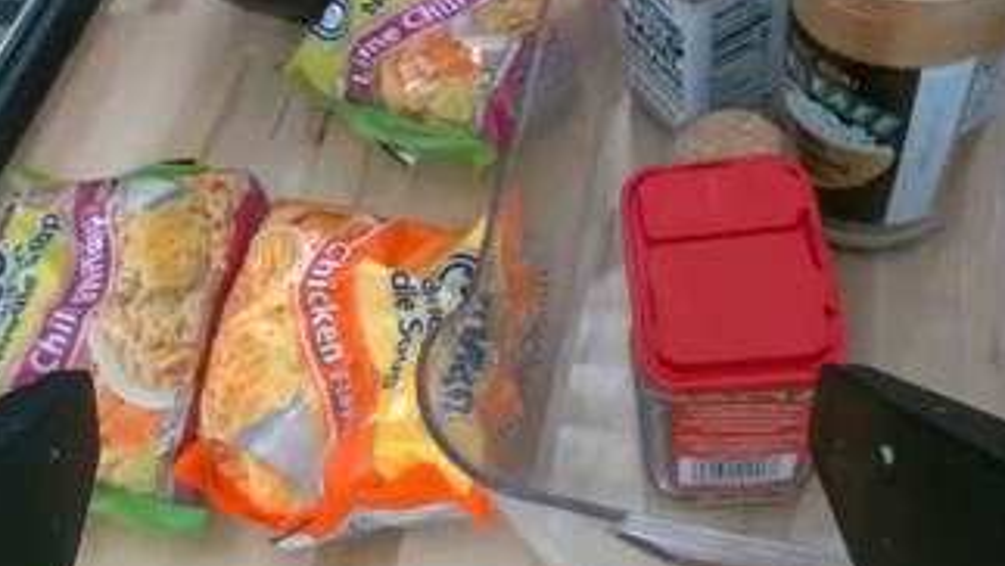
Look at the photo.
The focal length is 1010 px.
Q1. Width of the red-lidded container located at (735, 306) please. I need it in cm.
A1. 4.8 cm

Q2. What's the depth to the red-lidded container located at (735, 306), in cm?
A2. 24.0 cm

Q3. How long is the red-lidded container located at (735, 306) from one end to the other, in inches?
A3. 3.8 in

